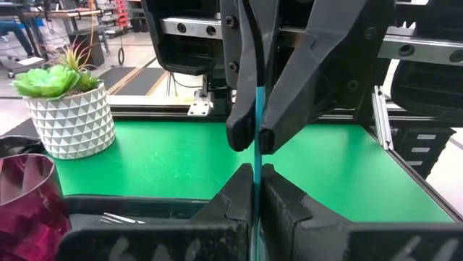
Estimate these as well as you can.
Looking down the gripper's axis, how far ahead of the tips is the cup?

Approx. 0.110 metres

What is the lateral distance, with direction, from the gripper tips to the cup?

Left by 0.234 metres

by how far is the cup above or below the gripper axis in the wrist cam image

Down by 0.105 metres

